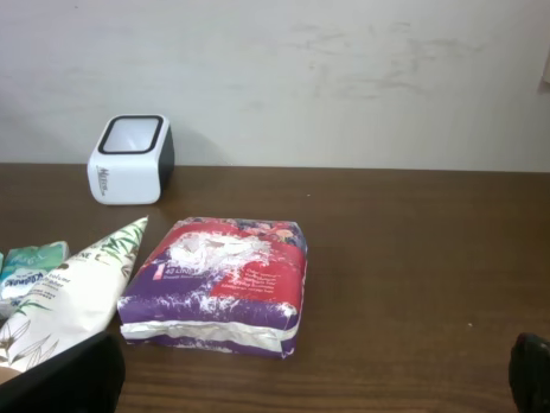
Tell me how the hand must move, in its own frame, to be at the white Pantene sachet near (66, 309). It's 0.188 metres to the left, 0.117 metres down and 0.161 metres forward in the gripper's frame.
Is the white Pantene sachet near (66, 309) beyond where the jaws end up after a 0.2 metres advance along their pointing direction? no
